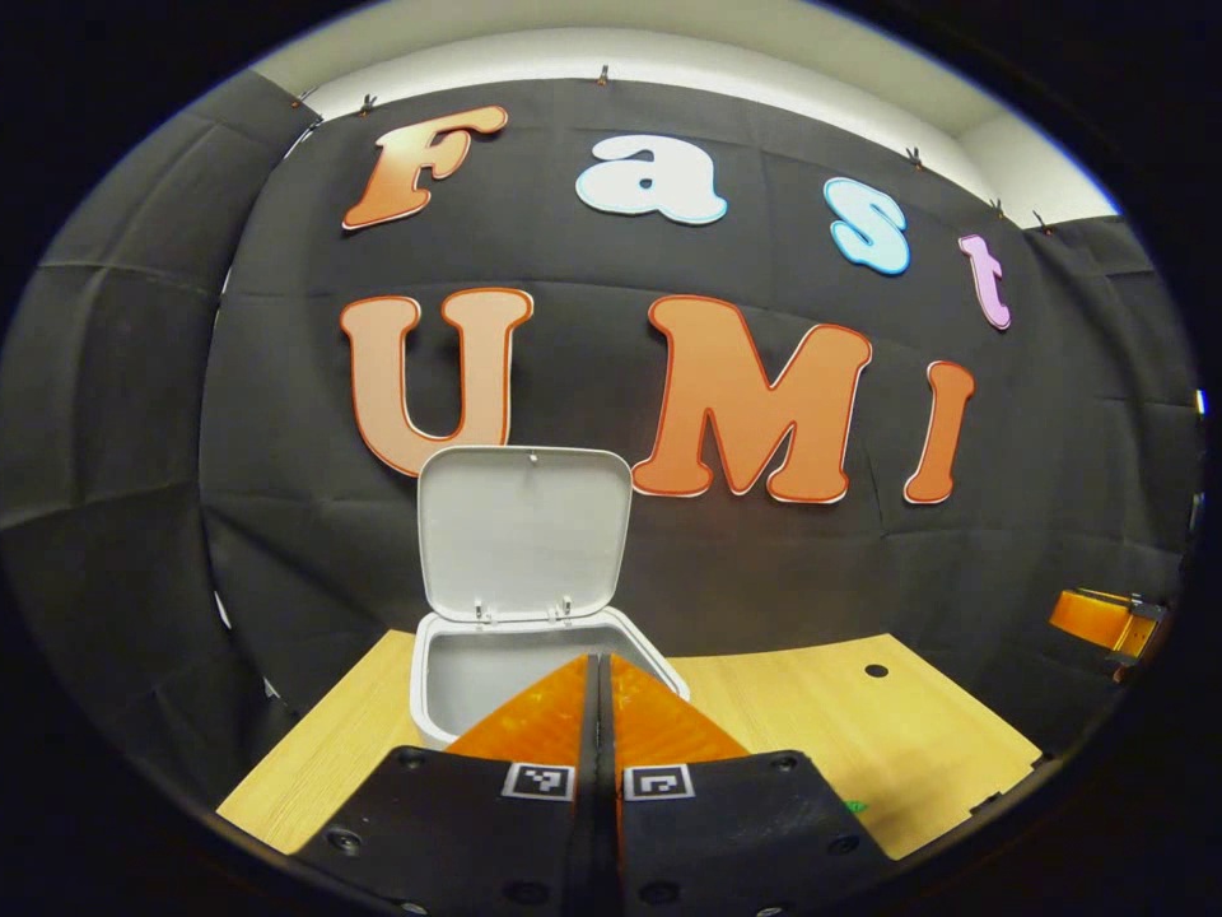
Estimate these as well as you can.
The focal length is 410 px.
Does the lid @ (523, 504) fit in 90 millimeters of space side to side? (Y/N) N
distance from camera to the lid @ (523, 504) (mm)? Roughly is fine. 386 millimeters
